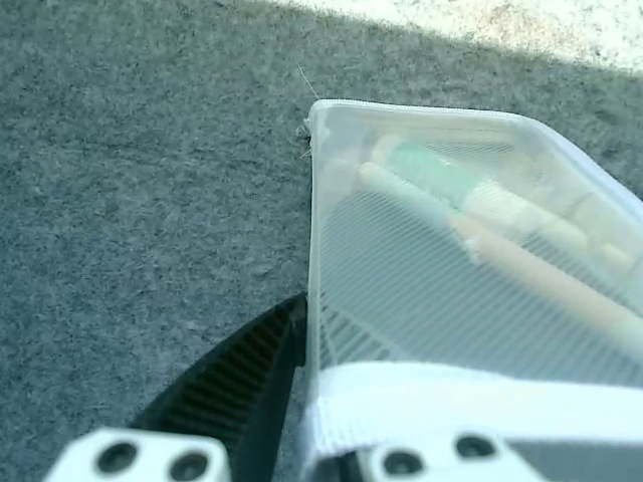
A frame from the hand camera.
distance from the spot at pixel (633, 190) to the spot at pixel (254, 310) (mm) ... 224
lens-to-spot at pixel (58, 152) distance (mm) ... 264
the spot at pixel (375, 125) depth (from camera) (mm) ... 249
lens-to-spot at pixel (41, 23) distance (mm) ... 264
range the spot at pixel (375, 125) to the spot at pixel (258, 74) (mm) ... 74
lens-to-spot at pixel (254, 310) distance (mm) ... 260
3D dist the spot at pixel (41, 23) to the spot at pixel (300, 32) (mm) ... 152
